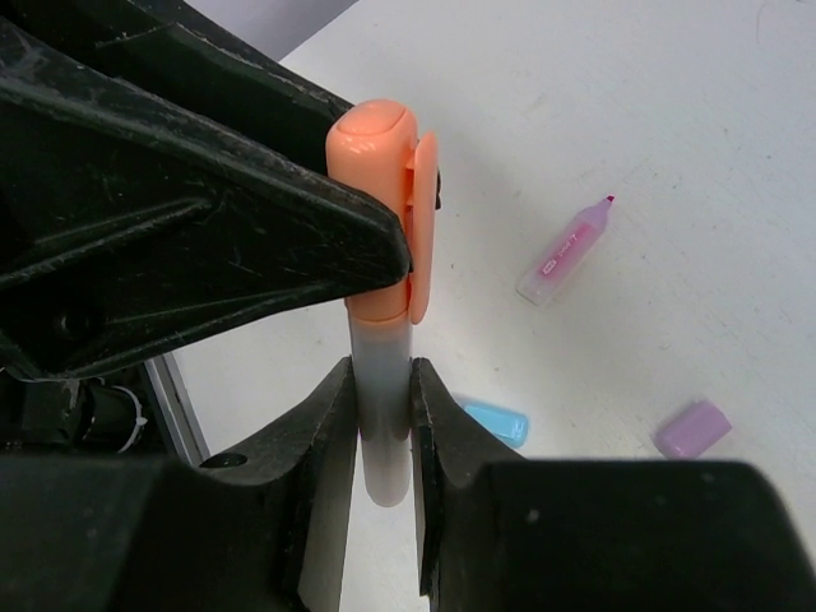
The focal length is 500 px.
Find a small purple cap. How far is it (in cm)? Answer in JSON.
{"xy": [701, 423], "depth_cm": 31.4}
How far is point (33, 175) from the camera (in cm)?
8.5
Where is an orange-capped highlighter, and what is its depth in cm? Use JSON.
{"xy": [375, 153], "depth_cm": 8.6}
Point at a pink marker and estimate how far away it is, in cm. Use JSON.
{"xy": [568, 249], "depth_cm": 37.8}
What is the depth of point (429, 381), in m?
0.120
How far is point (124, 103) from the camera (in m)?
0.079
